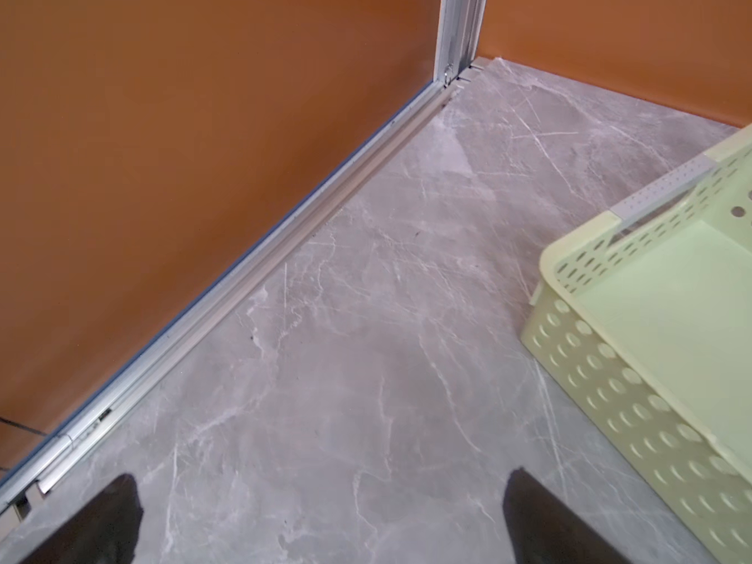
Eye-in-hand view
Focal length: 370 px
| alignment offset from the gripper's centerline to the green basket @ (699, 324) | right 265mm; down 57mm |
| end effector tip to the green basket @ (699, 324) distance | 314mm |
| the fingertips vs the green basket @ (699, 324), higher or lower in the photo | lower |
